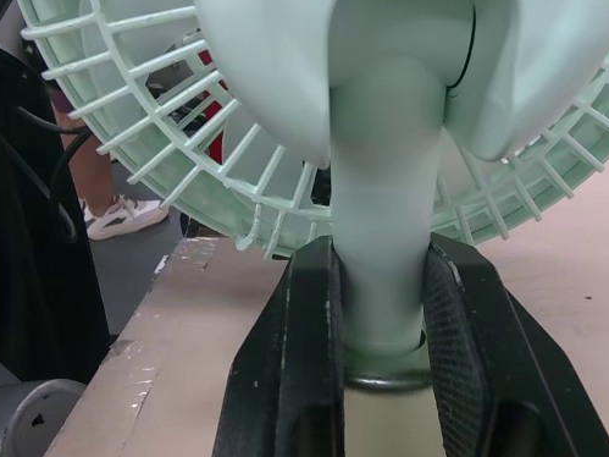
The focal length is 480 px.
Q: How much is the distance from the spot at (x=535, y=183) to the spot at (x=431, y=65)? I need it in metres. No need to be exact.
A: 0.06 m.
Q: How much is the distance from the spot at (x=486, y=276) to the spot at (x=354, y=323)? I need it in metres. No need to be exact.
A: 0.03 m.
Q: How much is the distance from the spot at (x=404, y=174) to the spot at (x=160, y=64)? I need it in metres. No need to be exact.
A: 0.06 m.
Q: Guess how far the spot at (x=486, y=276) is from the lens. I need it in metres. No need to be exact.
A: 0.07 m.
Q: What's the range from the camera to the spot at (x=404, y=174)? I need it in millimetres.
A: 73 mm.
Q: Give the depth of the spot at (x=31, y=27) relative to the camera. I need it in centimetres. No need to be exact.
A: 9 cm.
